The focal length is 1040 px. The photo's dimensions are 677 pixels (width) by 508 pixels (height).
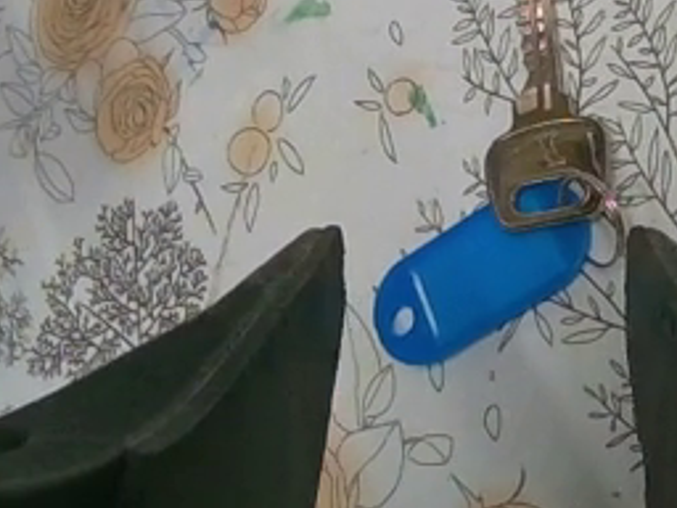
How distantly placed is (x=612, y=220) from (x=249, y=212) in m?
0.088

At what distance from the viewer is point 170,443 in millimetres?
79

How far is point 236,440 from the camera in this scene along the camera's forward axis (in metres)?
0.094

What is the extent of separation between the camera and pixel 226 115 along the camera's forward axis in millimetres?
248

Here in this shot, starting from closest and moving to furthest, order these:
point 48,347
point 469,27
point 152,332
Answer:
point 469,27, point 152,332, point 48,347

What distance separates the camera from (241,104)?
0.245 meters

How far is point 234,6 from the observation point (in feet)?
0.825

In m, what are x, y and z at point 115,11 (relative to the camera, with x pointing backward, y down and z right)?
(-0.278, -0.064, -0.058)

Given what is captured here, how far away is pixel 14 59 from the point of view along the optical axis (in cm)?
30.1

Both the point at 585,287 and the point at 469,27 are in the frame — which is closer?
the point at 585,287

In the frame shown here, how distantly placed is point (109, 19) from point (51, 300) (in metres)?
0.073

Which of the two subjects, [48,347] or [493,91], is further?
[48,347]

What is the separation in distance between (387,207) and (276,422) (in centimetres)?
11.1

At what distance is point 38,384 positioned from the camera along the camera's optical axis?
0.894 feet

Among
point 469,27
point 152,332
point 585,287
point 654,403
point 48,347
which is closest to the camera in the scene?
point 654,403

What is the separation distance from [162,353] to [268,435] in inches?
0.54

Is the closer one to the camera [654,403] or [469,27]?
[654,403]

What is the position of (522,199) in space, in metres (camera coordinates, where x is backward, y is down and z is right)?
(-0.193, -0.010, 0.034)

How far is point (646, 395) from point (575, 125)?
73 mm

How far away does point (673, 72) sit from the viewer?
0.181 metres

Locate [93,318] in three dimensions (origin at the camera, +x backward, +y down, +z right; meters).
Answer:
(-0.264, 0.015, -0.058)

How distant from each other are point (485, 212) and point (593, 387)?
38mm

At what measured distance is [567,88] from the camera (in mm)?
194
